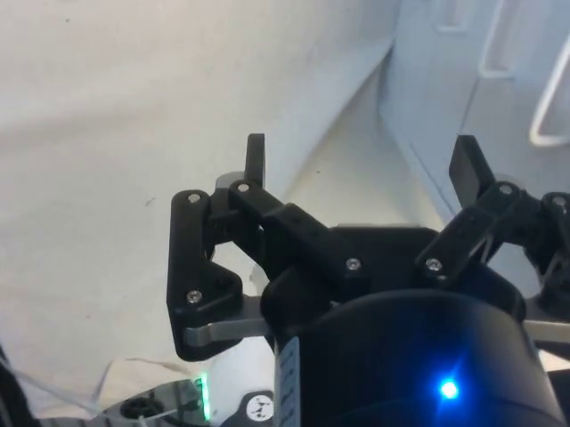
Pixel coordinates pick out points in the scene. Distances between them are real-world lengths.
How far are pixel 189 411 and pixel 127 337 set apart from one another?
0.508 feet

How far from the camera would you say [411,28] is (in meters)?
0.504

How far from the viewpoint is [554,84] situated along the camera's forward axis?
0.315m

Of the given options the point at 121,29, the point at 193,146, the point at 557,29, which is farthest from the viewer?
the point at 193,146

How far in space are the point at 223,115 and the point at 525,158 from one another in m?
0.322

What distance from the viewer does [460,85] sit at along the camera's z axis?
0.419 metres

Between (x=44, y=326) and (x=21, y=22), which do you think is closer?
(x=21, y=22)

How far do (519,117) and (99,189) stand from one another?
17.47 inches

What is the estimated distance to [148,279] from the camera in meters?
0.712

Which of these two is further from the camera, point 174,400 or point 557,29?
point 174,400

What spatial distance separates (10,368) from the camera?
2.546 ft

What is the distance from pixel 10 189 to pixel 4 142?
0.196 feet

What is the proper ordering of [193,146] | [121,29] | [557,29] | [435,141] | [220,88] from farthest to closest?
[193,146]
[220,88]
[121,29]
[435,141]
[557,29]

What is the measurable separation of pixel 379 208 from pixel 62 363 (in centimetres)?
50.6

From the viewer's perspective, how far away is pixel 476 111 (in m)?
0.400

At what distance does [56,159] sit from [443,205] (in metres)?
0.395

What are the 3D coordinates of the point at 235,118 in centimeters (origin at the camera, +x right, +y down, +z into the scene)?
(-5.5, -11.2, 57.9)

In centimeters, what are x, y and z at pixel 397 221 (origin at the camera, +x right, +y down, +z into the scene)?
(14.7, -0.3, 71.9)

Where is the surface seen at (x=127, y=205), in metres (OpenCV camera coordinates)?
(-0.185, -0.020, 0.631)

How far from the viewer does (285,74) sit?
555mm

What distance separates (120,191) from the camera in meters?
0.616

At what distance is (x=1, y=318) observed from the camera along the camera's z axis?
710mm

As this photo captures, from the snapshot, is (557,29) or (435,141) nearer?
(557,29)
